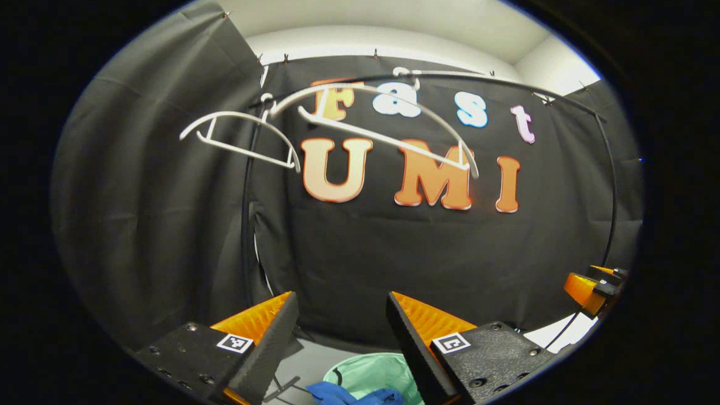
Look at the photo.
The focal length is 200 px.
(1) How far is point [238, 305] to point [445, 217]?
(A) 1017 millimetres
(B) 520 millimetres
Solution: A
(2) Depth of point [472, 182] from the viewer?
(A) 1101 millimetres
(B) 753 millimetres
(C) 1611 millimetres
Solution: B
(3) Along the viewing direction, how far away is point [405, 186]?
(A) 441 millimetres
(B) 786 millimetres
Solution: B
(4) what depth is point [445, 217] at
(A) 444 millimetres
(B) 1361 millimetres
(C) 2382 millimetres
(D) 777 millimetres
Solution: D
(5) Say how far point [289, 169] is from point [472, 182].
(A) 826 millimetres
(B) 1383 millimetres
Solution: A
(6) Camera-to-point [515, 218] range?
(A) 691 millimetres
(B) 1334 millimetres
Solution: A
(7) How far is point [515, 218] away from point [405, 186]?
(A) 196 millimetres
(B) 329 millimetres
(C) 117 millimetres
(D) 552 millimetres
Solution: D
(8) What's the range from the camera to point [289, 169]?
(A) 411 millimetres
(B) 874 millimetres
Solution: B
